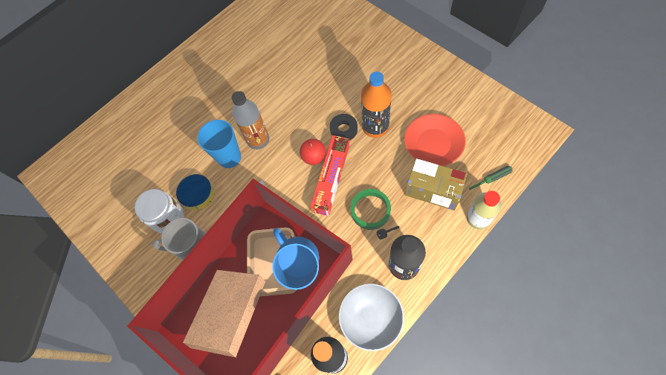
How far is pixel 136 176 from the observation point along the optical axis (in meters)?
1.124

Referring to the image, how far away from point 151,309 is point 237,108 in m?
0.456

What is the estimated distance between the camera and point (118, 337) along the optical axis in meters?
1.734

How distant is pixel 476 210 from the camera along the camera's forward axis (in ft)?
3.068

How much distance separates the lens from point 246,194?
0.964 meters

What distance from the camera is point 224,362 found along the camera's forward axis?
3.043 ft

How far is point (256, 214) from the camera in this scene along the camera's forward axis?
1.054m

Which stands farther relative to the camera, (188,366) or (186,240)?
(186,240)

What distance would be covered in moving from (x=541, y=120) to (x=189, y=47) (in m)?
0.976

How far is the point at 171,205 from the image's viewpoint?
999 millimetres

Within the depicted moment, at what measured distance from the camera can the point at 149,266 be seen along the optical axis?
1027 millimetres

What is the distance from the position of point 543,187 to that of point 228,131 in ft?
4.512

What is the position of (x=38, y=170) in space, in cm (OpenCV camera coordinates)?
(-76.7, -4.3, 115.4)

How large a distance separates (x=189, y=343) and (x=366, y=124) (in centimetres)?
61.8

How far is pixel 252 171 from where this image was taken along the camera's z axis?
110.4cm

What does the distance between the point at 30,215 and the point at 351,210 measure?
1694 mm

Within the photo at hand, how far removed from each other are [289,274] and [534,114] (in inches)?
28.35

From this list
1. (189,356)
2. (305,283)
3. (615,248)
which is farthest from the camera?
(615,248)

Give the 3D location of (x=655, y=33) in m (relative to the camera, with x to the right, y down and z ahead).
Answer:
(1.531, -0.727, 2.102)

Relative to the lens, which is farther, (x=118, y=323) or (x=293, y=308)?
(x=118, y=323)

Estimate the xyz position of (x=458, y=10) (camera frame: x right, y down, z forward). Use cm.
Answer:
(62.0, -86.9, 218.3)

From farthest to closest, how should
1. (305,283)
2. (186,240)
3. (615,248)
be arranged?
(615,248)
(186,240)
(305,283)

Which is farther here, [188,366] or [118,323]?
[118,323]
